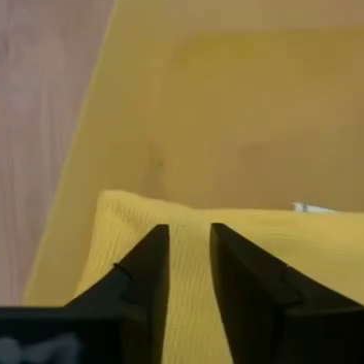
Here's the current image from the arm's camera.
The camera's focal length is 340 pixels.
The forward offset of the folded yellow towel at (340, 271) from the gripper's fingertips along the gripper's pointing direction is 0.8 inches.
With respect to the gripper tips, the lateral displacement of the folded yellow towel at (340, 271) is 2.6 inches to the right.
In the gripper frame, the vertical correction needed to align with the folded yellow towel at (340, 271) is 1.1 inches down.
